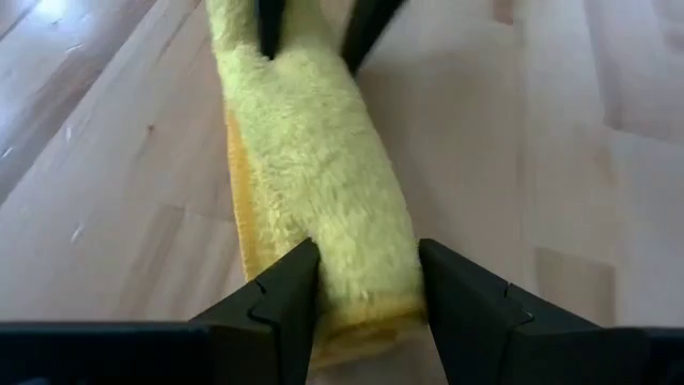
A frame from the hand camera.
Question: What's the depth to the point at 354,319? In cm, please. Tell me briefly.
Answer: Looks like 9.0 cm.

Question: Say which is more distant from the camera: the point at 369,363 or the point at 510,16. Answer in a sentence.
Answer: The more distant is the point at 510,16.

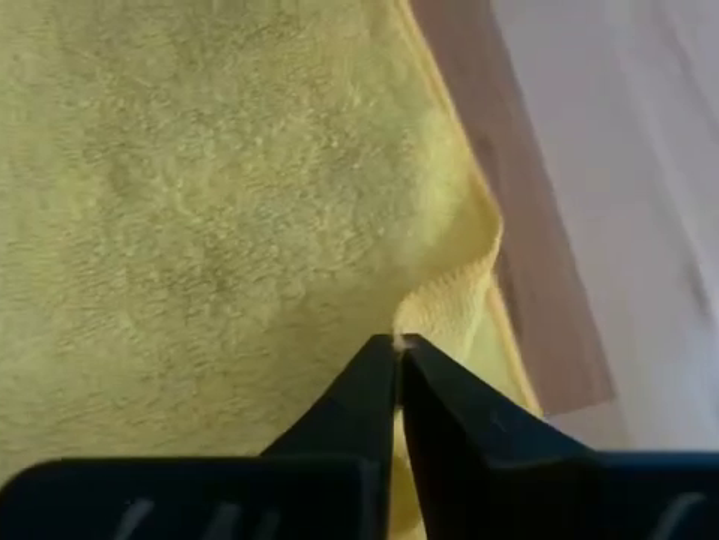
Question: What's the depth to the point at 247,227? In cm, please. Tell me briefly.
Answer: Looks like 13.0 cm.

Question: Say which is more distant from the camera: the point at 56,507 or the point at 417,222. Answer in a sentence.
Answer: The more distant is the point at 417,222.

